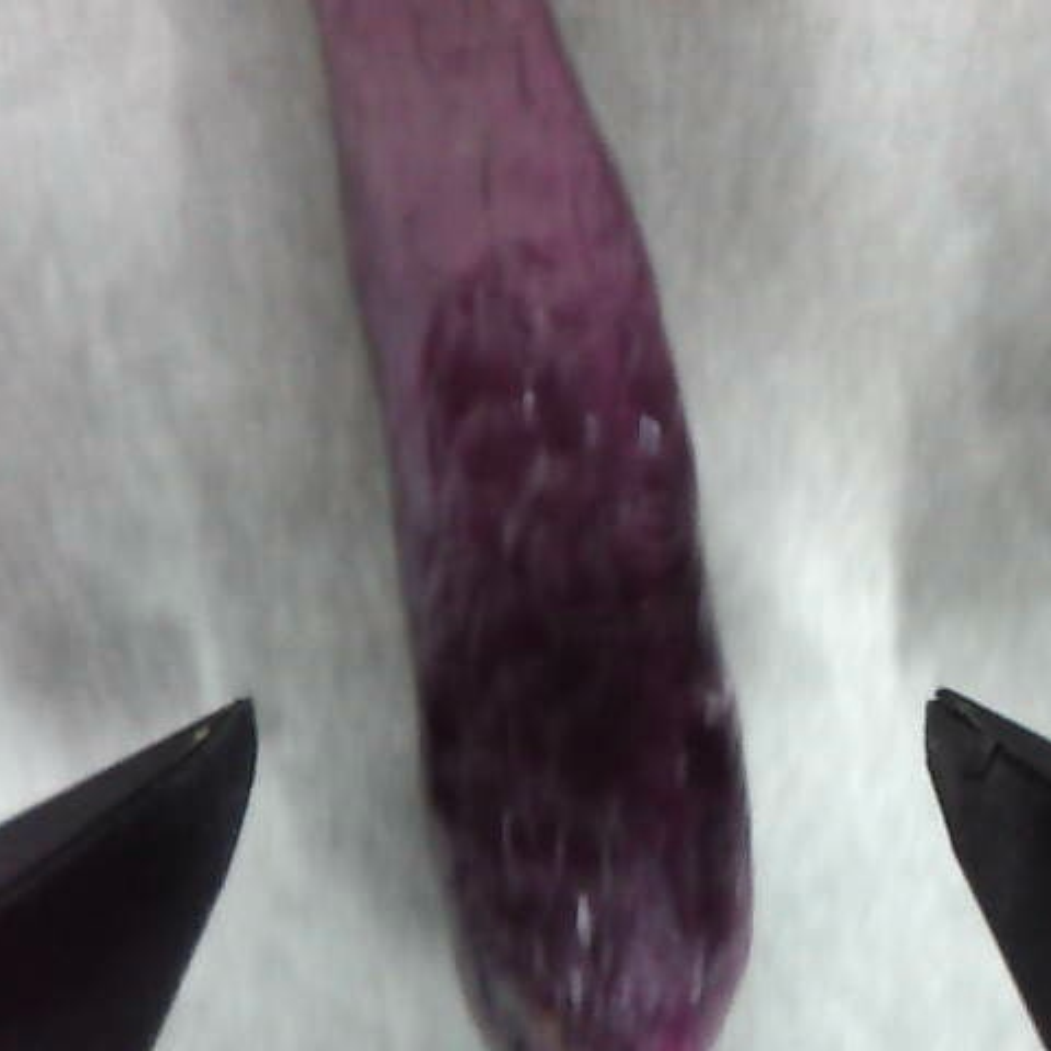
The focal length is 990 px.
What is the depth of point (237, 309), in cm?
14.4
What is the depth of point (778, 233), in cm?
14.4
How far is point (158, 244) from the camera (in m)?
0.143
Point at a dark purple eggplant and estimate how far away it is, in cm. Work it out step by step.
Location: (559, 660)
Endpoints: (396, 541), (695, 499)
Size in the image = √((695 − 396)² + (541 − 499)²) = 302 px
True size ≈ 3.8 cm
Depth = focal length × true size / size in the image = 990 × 3.8 / 302 = 12.5 cm
